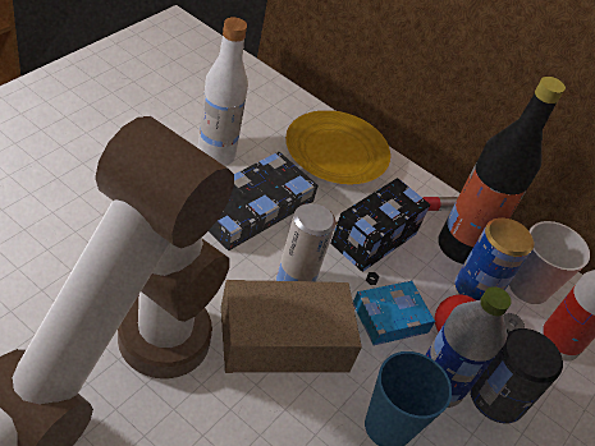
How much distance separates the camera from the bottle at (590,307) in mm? roughly 930 mm
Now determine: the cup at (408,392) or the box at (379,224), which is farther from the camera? the box
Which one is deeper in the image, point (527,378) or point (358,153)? point (358,153)
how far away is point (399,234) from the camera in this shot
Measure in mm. roughly 1055 mm
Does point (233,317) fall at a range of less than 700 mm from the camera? no
